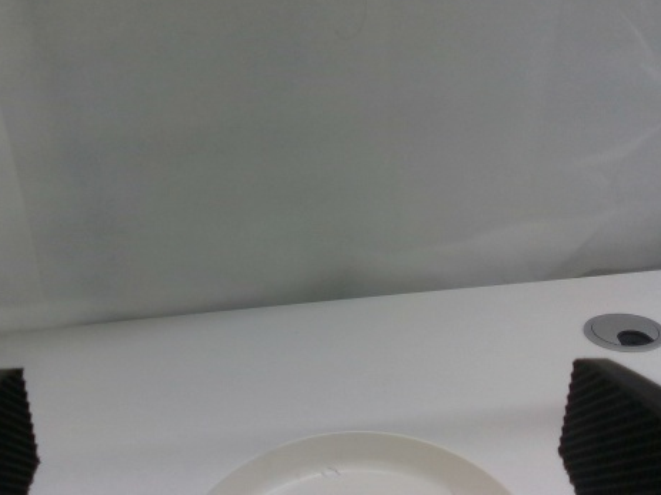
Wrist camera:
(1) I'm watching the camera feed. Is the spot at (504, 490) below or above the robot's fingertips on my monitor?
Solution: below
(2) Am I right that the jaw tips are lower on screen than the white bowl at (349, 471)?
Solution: no
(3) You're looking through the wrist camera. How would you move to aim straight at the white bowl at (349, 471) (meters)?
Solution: 0.038 right, then 0.192 down
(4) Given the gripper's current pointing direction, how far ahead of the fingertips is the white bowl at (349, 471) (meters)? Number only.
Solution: 0.218
